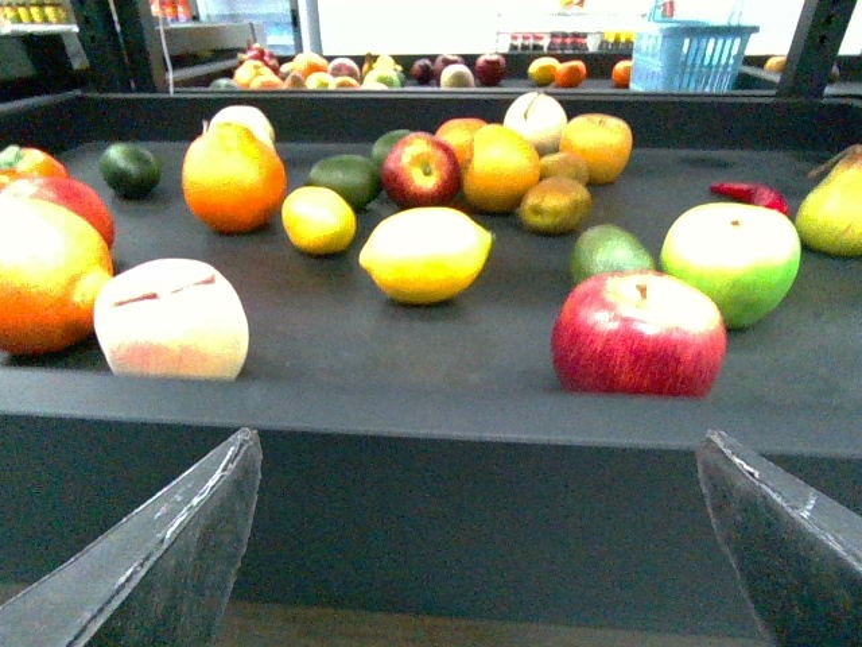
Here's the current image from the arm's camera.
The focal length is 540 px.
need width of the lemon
7.6 cm
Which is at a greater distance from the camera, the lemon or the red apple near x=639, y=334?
the lemon
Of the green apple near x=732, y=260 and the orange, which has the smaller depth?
the green apple
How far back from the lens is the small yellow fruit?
43.9 cm
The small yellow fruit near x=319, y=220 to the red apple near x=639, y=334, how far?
29.0 cm
